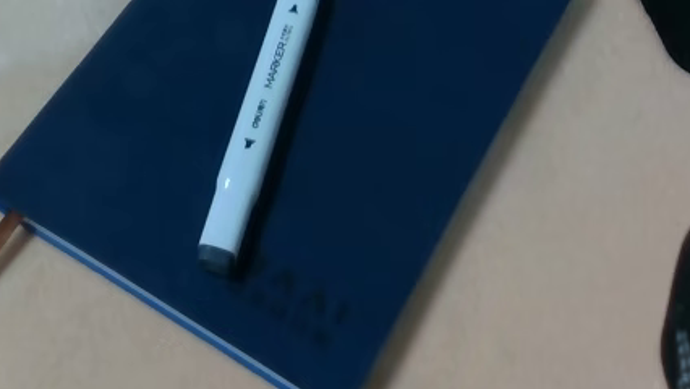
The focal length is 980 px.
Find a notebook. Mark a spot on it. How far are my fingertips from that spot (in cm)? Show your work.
Where the fingertips would meet: pixel (244, 310), depth ≈ 12.4 cm
Notebook: pixel (405, 98), depth ≈ 37.5 cm
Ahead = object depth − fingertip depth = 37.5 − 12.4 = 25.1 cm
Right of the fingertips ≈ 6.8 cm
Down from the fingertips ≈ -2.0 cm
Straight-line distance = √(ahead² + right² + down²) = √(25.1² + 6.8² + (-2.0)²) = 26.1 cm
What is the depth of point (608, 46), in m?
0.40
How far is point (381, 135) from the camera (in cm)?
36.7
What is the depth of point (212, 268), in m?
0.34
